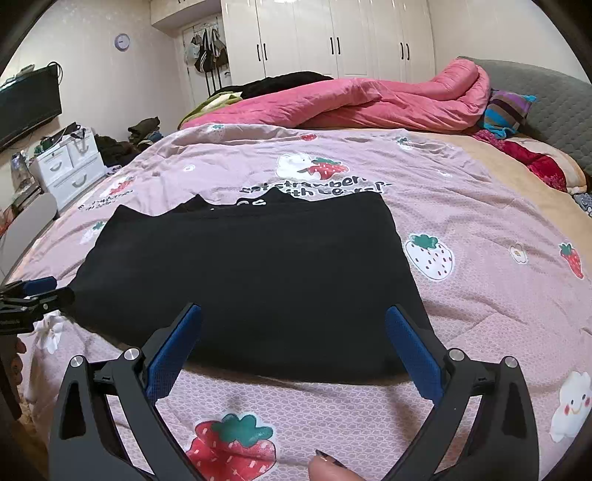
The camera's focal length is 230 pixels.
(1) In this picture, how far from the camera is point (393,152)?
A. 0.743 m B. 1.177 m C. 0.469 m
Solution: C
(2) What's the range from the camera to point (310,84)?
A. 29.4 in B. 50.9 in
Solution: A
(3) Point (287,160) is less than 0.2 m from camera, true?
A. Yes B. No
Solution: B
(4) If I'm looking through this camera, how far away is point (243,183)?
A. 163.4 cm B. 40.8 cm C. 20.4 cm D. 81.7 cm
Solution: B
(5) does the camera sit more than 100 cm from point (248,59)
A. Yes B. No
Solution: A
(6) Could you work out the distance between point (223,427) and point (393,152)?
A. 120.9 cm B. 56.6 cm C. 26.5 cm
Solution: B
